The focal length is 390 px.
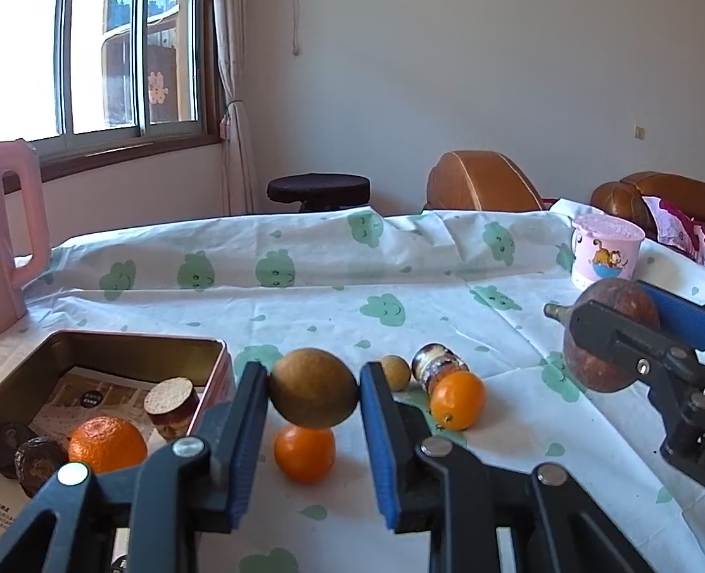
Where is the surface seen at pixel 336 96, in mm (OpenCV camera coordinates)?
(-83, -1255, 2340)

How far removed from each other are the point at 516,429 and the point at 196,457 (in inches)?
8.63

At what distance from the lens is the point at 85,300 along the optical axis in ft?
1.180

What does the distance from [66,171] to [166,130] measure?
82.1 centimetres

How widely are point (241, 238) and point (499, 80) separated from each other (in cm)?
242.0

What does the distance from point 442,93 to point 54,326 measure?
2.501 metres

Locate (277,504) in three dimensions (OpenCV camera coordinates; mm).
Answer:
(-37, 115, 177)

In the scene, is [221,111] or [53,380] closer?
[53,380]

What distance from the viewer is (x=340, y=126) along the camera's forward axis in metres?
2.419

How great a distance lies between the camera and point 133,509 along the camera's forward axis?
5.5 cm

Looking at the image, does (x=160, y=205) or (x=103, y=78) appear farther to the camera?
(x=160, y=205)

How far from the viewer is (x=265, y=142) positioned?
2.491m

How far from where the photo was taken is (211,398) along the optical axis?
194mm

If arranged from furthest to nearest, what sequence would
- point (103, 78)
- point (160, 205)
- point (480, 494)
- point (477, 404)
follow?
point (160, 205)
point (103, 78)
point (477, 404)
point (480, 494)

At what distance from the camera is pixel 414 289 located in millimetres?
432

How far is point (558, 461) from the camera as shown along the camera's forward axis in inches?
7.80

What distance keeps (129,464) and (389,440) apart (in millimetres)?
156

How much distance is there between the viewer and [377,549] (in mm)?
154

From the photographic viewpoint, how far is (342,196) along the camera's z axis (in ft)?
6.908

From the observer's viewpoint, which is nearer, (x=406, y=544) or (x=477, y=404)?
(x=406, y=544)

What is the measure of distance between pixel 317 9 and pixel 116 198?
1834mm

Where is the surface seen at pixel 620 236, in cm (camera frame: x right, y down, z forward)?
(32.8, -5.7, 38.6)

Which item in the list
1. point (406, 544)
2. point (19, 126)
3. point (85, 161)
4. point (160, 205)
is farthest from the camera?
point (160, 205)
